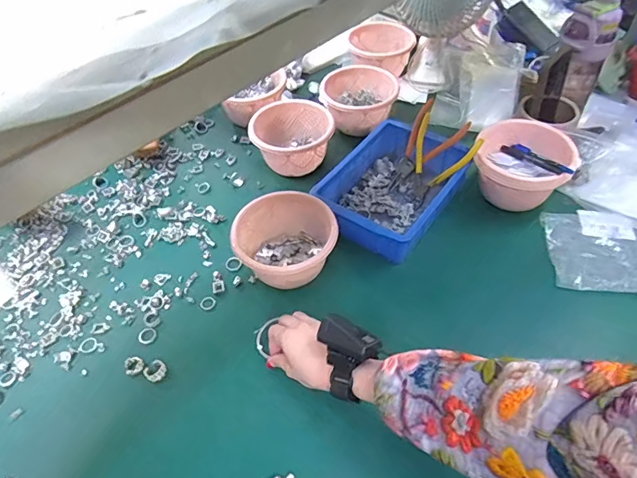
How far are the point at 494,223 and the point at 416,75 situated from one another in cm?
47.4

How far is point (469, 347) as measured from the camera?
68.6cm

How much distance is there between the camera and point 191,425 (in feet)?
1.850

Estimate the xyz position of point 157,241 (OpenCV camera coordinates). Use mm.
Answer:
(-271, 5, 765)

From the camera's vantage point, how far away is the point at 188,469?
1.743ft

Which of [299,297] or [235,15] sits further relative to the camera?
[299,297]

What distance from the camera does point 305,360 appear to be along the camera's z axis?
0.535 meters

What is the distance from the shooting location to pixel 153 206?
31.99 inches

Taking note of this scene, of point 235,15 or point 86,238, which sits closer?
point 235,15

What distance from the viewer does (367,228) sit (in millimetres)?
685

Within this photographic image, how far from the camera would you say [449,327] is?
0.694 meters

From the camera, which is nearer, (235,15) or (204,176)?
(235,15)

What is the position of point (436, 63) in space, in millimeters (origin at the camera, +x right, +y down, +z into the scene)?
(269, -400, 1036)

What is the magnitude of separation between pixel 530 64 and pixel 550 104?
0.196 meters

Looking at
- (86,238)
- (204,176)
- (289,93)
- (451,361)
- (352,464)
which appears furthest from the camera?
(289,93)

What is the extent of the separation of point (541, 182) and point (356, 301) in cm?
33.2

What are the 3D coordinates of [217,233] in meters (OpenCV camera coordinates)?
(-0.171, -0.009, 0.775)

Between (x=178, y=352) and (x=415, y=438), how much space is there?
354mm

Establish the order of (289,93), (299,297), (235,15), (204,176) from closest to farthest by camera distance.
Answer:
1. (235,15)
2. (299,297)
3. (204,176)
4. (289,93)

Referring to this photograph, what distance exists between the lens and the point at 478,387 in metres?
0.391

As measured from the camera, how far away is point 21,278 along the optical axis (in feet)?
2.361

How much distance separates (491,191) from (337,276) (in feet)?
0.965

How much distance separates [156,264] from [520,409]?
57.5 centimetres
